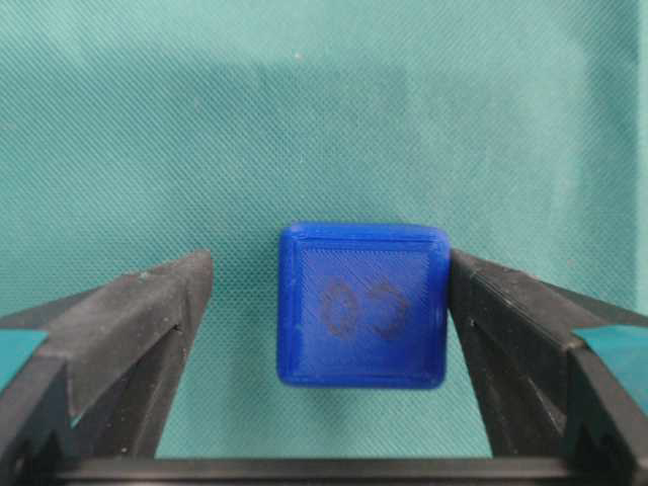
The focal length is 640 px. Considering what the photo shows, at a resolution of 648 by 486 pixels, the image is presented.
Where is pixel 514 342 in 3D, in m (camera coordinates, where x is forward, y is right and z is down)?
(0.117, 0.037, 0.019)

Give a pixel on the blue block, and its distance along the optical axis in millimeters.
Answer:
(363, 305), 148 millimeters

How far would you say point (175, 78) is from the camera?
0.605 ft

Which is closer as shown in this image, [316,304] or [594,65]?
[316,304]

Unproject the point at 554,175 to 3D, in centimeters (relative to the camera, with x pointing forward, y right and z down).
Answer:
(18.4, 6.9, -1.8)

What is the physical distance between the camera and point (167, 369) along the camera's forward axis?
0.137m

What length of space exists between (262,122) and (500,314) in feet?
0.304

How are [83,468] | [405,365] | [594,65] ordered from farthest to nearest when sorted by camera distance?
[594,65]
[405,365]
[83,468]

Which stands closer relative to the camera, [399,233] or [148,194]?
[399,233]

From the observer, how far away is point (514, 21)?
0.601 feet

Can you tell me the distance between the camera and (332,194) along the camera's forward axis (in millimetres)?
184

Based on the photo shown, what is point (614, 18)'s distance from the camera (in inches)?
7.17

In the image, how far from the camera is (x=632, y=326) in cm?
10.5

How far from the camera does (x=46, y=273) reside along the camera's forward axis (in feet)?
0.607

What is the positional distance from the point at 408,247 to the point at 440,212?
0.135 ft

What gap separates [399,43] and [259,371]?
102 mm

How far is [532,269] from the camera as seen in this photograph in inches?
7.25

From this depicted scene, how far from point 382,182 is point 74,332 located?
106 millimetres
